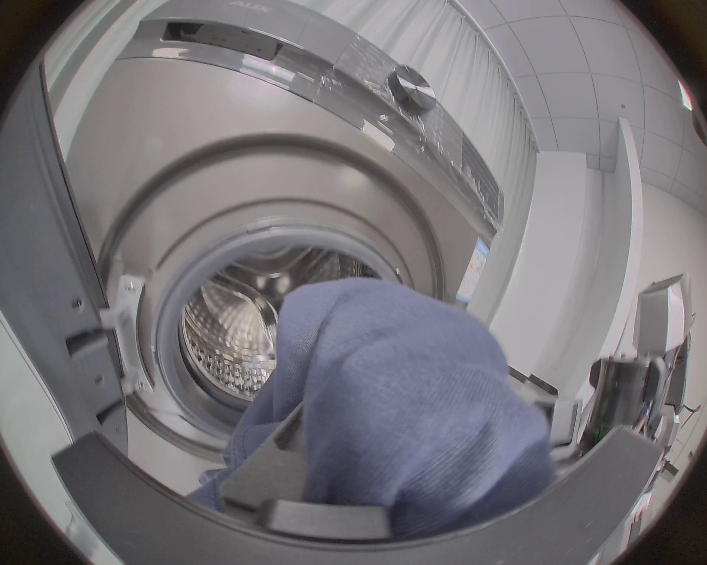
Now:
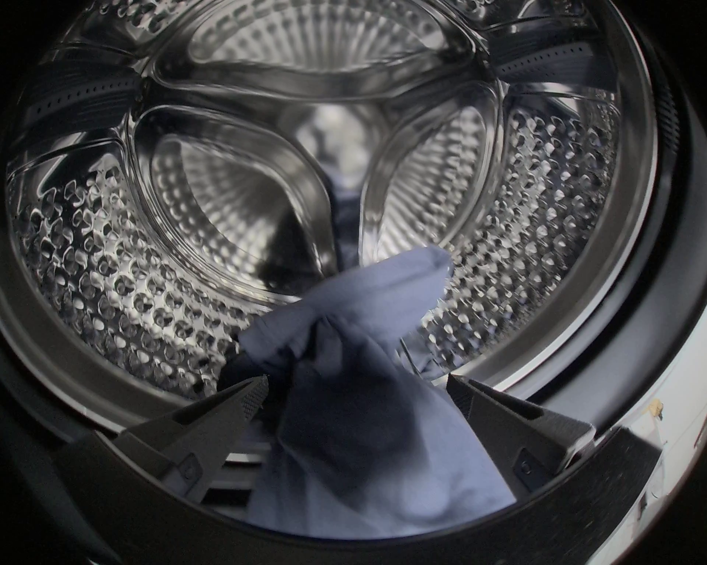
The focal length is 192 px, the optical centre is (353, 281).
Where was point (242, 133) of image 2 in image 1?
[233, 280]
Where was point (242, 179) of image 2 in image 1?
[233, 300]
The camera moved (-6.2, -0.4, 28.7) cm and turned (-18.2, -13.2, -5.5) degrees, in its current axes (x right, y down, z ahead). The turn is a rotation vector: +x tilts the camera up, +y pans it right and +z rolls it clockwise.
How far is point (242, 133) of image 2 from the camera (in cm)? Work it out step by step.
In image 1: (233, 280)
Lens distortion: too large to triangulate
Estimated depth ≈ 15.2 cm
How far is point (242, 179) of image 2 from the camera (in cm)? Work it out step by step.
In image 1: (233, 300)
Lens distortion: too large to triangulate
Estimated depth ≈ 18.4 cm
